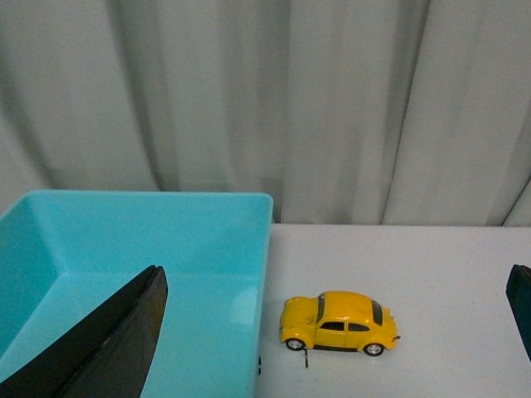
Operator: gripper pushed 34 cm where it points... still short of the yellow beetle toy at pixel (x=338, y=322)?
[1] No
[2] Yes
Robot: [1] No
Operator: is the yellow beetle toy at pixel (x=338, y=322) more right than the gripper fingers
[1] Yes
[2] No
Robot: [1] Yes
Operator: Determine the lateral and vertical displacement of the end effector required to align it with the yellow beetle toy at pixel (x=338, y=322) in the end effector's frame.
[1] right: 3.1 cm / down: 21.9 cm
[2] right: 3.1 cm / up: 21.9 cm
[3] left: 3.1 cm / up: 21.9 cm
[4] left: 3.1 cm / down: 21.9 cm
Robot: [1] right: 3.1 cm / down: 21.9 cm
